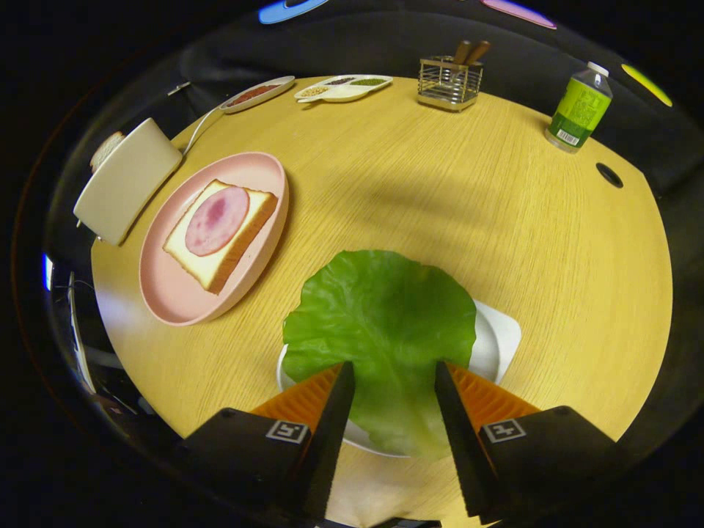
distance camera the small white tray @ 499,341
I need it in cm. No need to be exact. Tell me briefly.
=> About 14 cm from the camera.
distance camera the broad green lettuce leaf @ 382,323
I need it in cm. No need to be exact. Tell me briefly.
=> About 15 cm from the camera.
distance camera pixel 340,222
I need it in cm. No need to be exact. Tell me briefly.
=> About 22 cm from the camera.
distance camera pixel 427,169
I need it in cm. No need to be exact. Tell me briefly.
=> About 22 cm from the camera.
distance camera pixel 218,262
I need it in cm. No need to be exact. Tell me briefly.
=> About 19 cm from the camera.
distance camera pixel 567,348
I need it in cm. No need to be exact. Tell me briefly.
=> About 12 cm from the camera.
